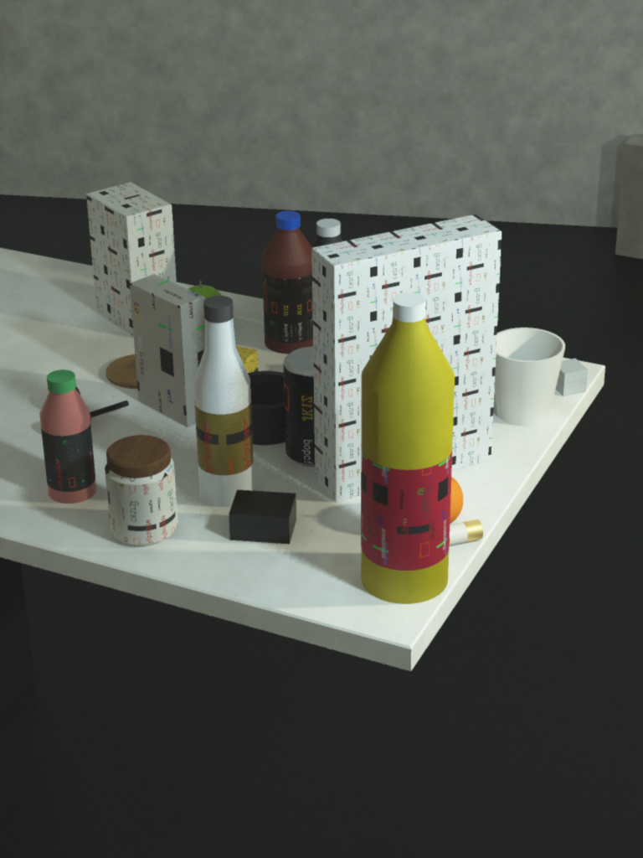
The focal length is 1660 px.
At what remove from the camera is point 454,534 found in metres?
1.720

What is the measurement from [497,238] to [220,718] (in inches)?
49.51

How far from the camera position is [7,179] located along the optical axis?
15.525 feet

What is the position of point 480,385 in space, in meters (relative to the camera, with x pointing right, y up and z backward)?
(0.175, 0.047, -1.823)

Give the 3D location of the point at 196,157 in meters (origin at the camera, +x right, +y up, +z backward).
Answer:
(-0.346, 0.752, -4.602)

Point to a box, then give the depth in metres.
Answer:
(365, 314), 1.711 metres

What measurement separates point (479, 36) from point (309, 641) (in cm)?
296.8

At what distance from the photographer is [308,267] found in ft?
6.774

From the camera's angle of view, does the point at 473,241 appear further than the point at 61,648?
No

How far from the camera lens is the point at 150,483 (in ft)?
5.563

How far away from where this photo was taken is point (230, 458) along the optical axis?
5.813ft

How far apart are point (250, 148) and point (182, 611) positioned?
1.909m

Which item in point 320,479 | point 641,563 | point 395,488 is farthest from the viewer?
point 641,563

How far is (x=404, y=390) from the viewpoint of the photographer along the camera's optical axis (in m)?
1.527

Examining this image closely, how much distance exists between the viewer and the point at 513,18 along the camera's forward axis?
4.267 meters

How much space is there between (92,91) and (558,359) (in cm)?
292.5

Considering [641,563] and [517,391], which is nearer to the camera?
[517,391]

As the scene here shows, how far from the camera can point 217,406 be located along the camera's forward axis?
5.708ft
